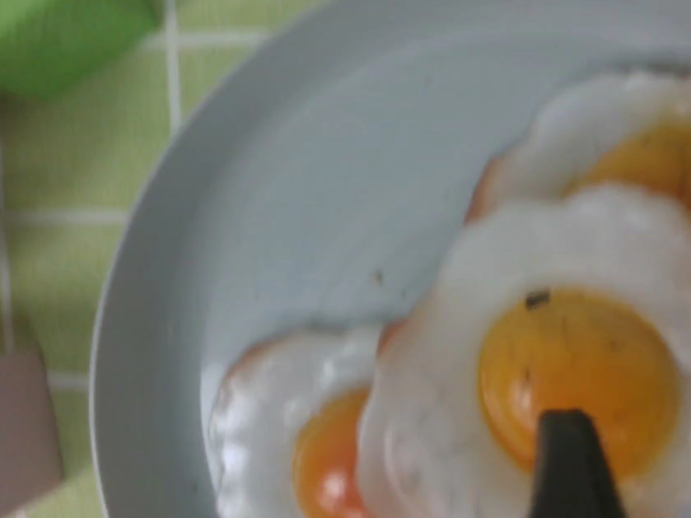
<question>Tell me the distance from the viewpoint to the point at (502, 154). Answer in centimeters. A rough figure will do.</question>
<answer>around 18 cm</answer>
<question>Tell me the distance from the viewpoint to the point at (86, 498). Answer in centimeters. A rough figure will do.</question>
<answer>around 20 cm</answer>
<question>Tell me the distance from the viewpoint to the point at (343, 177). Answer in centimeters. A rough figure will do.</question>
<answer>around 19 cm</answer>
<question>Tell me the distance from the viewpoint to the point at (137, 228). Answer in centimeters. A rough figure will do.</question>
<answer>around 18 cm</answer>
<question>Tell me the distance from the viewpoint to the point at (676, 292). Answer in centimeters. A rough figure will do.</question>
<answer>around 15 cm</answer>
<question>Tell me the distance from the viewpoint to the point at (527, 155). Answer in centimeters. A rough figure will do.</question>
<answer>around 17 cm</answer>
